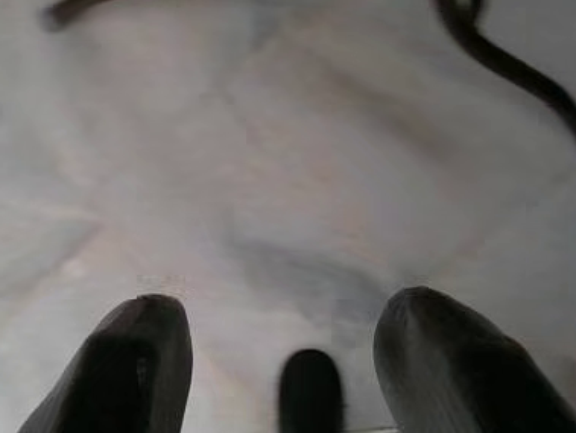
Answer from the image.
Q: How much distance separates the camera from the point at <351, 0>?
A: 82.3 centimeters
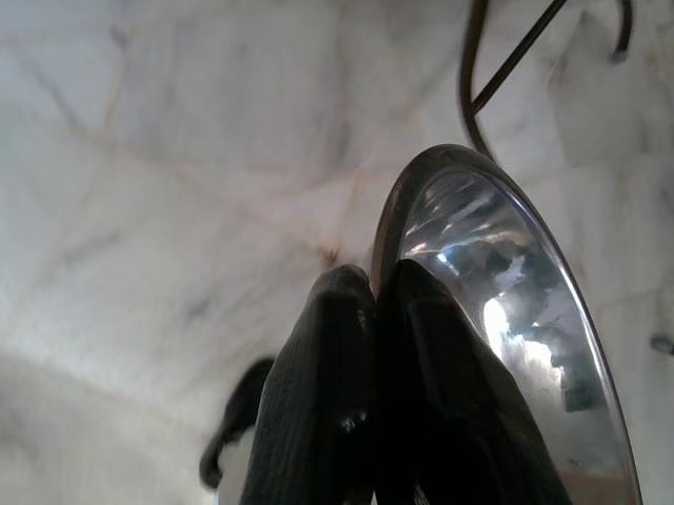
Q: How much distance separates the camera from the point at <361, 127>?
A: 73.6 centimeters
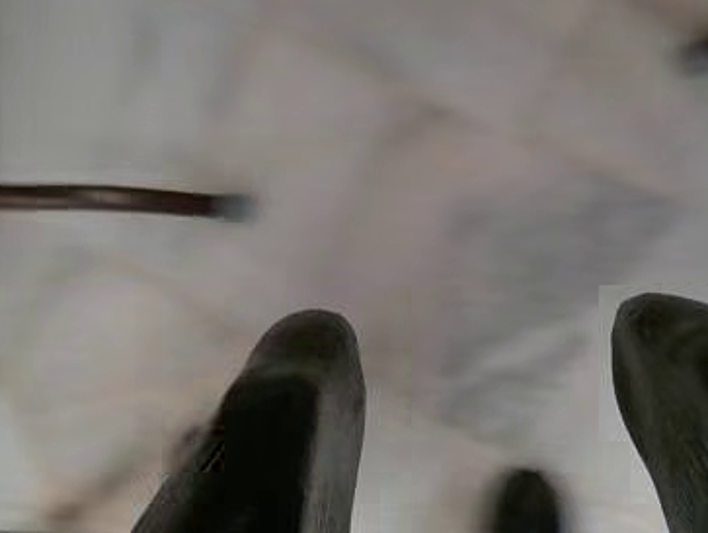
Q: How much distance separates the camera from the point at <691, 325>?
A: 8.4 centimeters
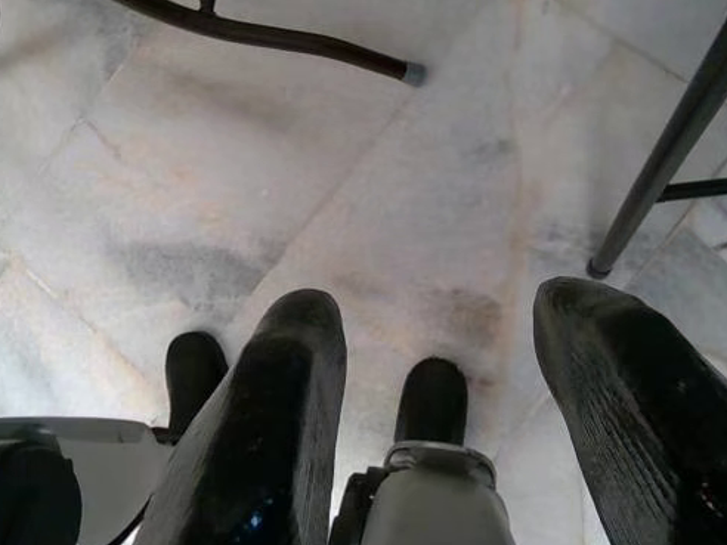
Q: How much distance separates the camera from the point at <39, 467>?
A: 36.5 centimeters
